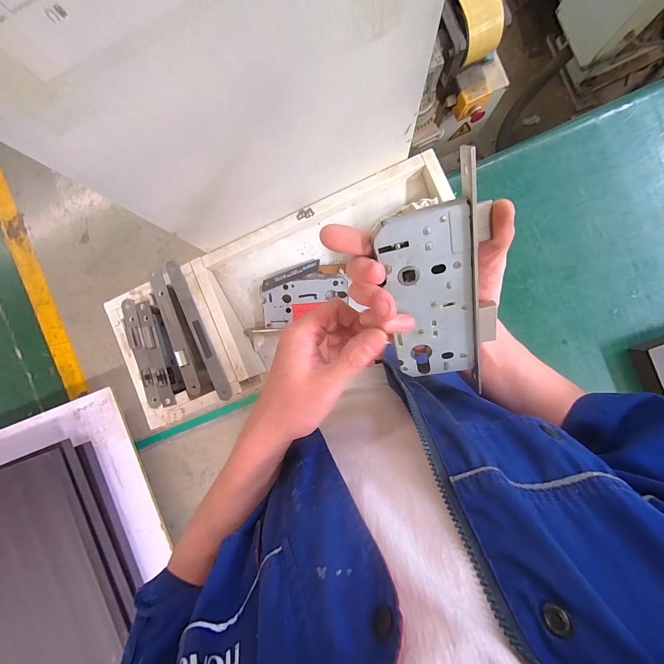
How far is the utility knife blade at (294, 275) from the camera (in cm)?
47.0
